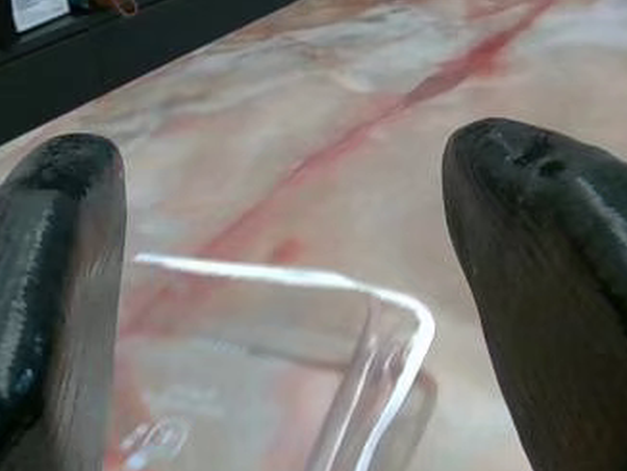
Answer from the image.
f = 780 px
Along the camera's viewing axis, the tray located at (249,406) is 20.3 centimeters out.
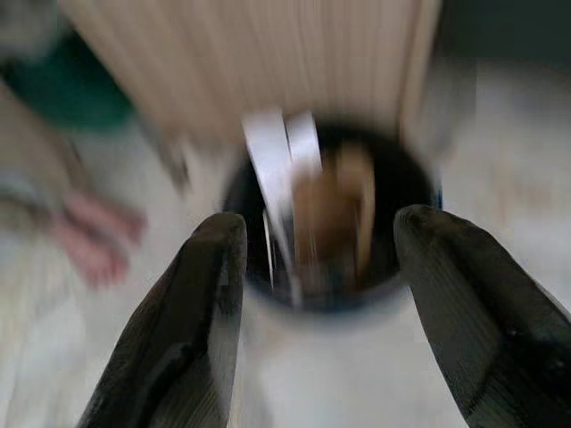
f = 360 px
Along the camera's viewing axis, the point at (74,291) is 84.7 centimeters out.
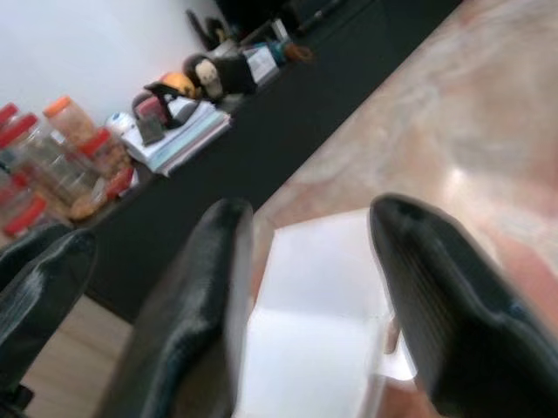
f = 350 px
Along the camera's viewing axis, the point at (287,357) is 16.6 centimeters out.
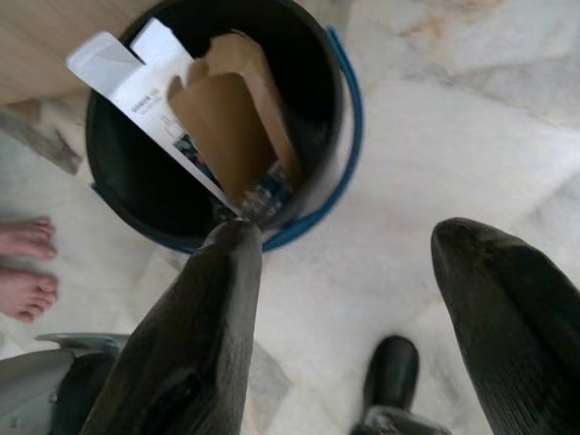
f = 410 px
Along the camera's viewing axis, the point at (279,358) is 67.8 centimeters out.
